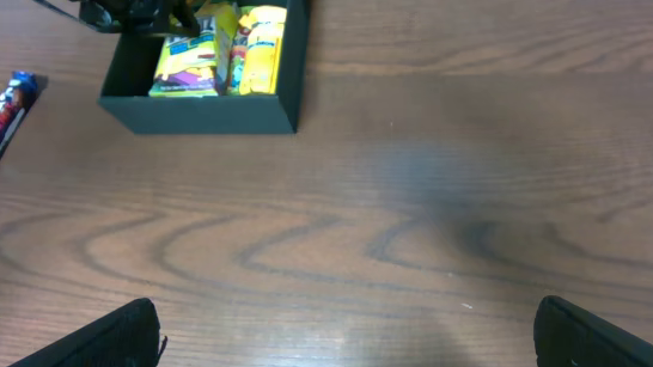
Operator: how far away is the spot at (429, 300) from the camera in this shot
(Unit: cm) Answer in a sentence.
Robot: From the lens, the spot at (429, 300) is about 36.4 cm away.
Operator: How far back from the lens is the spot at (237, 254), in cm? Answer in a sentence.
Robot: The spot at (237, 254) appears at a camera distance of 40.9 cm.
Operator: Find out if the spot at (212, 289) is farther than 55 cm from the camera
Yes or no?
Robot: no
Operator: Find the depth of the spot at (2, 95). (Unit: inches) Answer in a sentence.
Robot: The distance between the lens and the spot at (2, 95) is 20.0 in.
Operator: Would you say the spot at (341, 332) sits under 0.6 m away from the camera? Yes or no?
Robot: yes
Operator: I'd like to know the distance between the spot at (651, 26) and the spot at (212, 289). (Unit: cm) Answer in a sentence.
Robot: The spot at (212, 289) lies at a distance from the spot at (651, 26) of about 58.1 cm.
